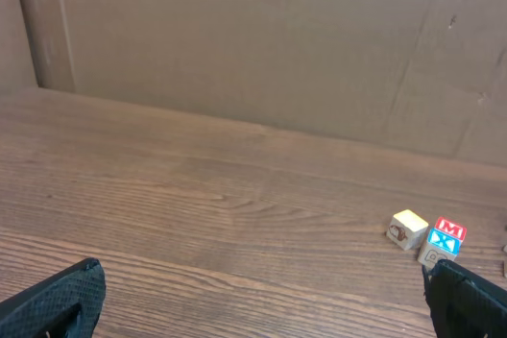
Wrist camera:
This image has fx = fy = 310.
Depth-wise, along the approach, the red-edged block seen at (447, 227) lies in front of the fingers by 21.7 centimetres.
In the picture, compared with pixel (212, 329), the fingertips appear higher.
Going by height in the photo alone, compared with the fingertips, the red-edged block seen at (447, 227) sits higher.
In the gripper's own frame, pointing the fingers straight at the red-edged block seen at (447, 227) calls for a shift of 21.3 centimetres right and 14.7 centimetres down.
